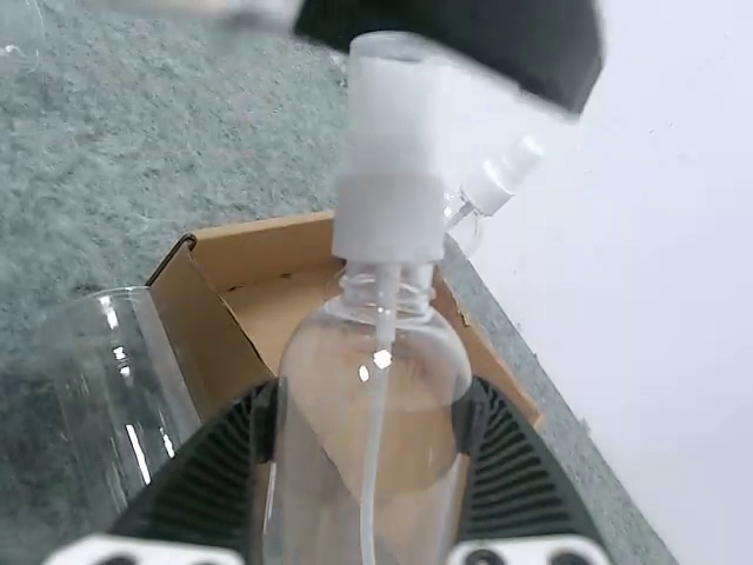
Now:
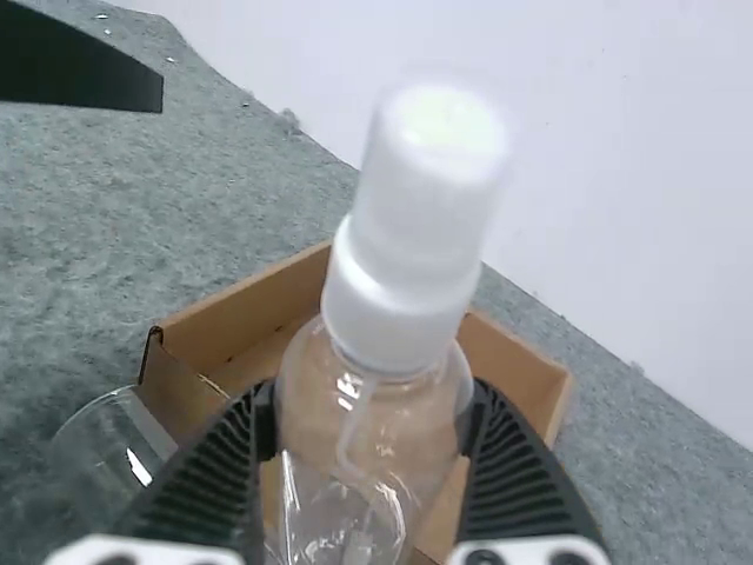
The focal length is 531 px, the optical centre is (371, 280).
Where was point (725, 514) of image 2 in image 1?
out of view
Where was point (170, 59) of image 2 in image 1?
out of view
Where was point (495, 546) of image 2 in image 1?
on the gripper
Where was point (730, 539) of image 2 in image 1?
out of view
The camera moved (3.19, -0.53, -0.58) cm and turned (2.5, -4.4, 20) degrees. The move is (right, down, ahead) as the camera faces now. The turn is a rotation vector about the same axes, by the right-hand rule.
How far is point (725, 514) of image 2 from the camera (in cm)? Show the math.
Same point in image 1: out of view, so can't triangulate
Estimated depth ≈ 36.1 cm
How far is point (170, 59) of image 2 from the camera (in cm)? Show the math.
Same point in image 1: out of view, so can't triangulate
Estimated depth ≈ 54.6 cm
